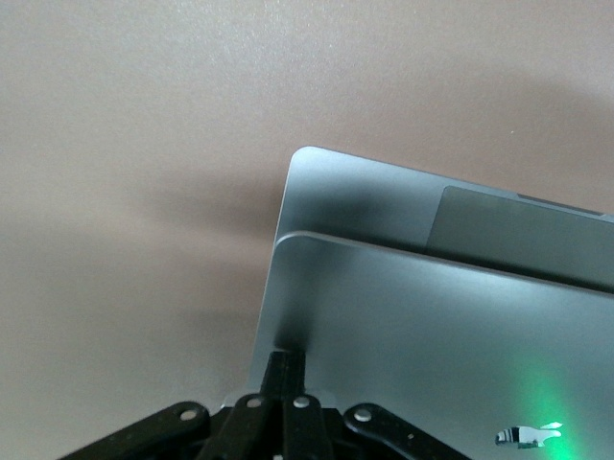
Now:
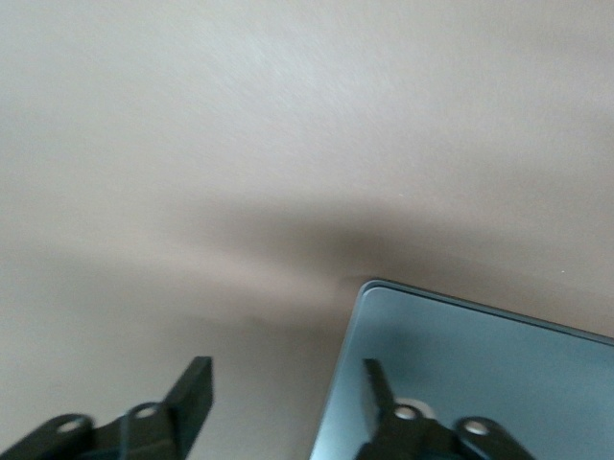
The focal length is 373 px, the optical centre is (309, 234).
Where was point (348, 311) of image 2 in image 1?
[281, 188]
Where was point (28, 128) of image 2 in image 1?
out of view
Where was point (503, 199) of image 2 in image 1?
[443, 47]
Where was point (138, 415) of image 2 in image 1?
on the gripper
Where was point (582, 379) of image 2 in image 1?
[530, 247]
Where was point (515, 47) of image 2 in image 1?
out of view
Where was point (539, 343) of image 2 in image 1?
[486, 211]
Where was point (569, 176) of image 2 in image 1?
[515, 16]
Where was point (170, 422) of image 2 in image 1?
on the gripper
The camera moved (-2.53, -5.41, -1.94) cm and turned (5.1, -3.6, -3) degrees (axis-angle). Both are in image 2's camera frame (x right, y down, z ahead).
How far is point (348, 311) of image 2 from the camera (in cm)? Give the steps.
Match in image 1: (281, 188)
Lens distortion: small
With the camera's turn undone = (281, 188) rotated by (-5.1, 3.6, 3) degrees = (306, 221)
Shift in y = 221 - 311 = -90 px
Pixels from centre = 221 - 234 = -13 px
Depth = (focal length × move down - pixels from centre × move ahead) / shift = (373 × (-5.41) - (-13) × (-1.94)) / (-90) = (-2017.93 - 25.22) / (-90) = -2043.15 / (-90) = 22.7 cm
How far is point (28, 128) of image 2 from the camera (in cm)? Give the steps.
Match in image 1: out of view, so can't triangulate
Estimated depth ≈ 21.1 cm
